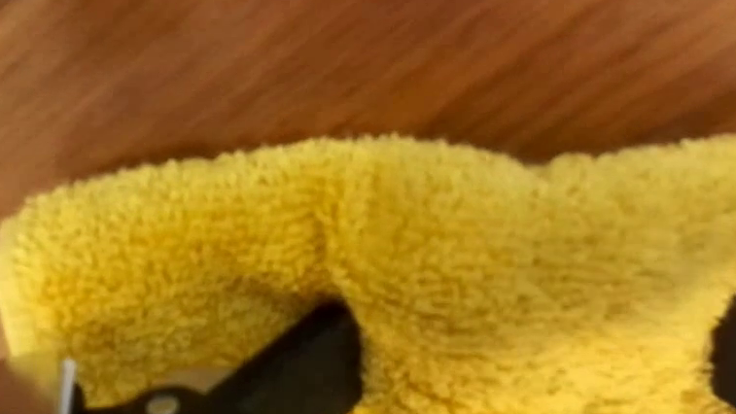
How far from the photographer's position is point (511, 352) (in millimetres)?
131

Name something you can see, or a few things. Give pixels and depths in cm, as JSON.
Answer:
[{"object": "folded yellow towel", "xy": [548, 236], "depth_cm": 12.1}]

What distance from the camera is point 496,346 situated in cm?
13.0

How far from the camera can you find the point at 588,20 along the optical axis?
12.0cm

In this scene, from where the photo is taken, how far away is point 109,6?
0.119 metres

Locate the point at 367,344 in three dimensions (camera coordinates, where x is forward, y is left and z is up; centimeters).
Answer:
(13.4, 0.0, -2.6)

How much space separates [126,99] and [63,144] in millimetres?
15

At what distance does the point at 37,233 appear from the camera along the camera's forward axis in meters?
0.124

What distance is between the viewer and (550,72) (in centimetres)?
12.4

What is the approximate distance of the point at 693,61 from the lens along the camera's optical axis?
12.3 centimetres

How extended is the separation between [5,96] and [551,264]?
0.324 feet

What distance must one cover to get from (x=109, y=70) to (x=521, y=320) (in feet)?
0.276

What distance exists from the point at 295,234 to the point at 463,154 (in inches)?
1.28

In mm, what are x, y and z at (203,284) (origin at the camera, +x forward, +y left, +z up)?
(129, 29, -14)

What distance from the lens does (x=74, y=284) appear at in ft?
0.412
